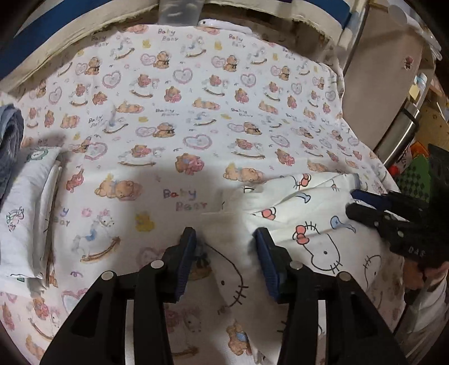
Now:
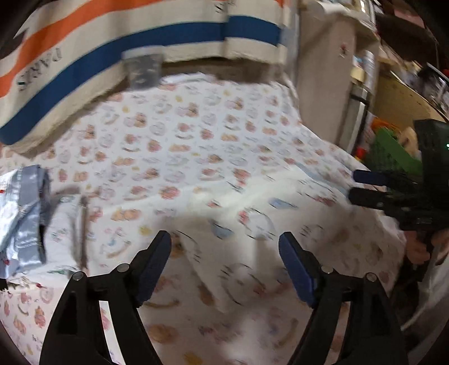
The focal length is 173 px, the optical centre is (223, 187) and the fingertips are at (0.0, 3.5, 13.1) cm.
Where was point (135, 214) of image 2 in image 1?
[131, 189]
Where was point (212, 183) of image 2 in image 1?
[248, 160]
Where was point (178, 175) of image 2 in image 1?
[202, 139]
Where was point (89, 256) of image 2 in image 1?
[56, 253]
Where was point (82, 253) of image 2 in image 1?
[47, 248]
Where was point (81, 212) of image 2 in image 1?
[52, 176]
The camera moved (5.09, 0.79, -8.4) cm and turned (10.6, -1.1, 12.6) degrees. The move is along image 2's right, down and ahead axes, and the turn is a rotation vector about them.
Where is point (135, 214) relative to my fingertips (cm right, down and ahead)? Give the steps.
Match in image 1: (131, 189)
Lens distortion: large, but it mostly cancels out here
Without the rotation = (131, 189) rotated by (-10.6, 1.1, -12.6) degrees = (139, 241)
Shift in y = 241 - 214 = 27 px
Pixels from centre = 241 - 187 = 54 px
Depth = (focal length · move down - pixels from centre · move ahead) / shift = (173 · 0.79 - 54 · (-8.4)) / 27 = (136.67 - (-453.6)) / 27 = 590.27 / 27 = 21.9 cm
Right of the camera ≈ -12.4 cm
Down from the camera ≈ 3.7 cm
Offset = (right, down, depth) - fingertips = (-12.4, 3.7, 21.9) - (0.0, 3.5, 13.1) = (-12.4, 0.2, 8.8) cm
Is that point where the fingertips would close? no
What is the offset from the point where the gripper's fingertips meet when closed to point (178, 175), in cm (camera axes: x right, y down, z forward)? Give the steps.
Match in image 1: (202, 139)
Lens distortion: small
Without the rotation = (202, 139) rotated by (-10.6, 1.1, -12.6) degrees = (200, 177)
Shift in x = 200 - 178 = 22 px
Pixels from centre = 200 - 223 = -23 px
Depth = (focal length · move right - pixels from centre · move ahead) / shift = (173 · 5.09 - (-23) · (-8.4)) / 22 = (880.57 - 193.2) / 22 = 687.37 / 22 = 31.2 cm
Right of the camera ≈ -8.3 cm
Down from the camera ≈ -2.2 cm
Offset = (right, down, depth) - fingertips = (-8.3, -2.2, 31.2) - (0.0, 3.5, 13.1) = (-8.3, -5.7, 18.1) cm
Is that point where the fingertips would close? no
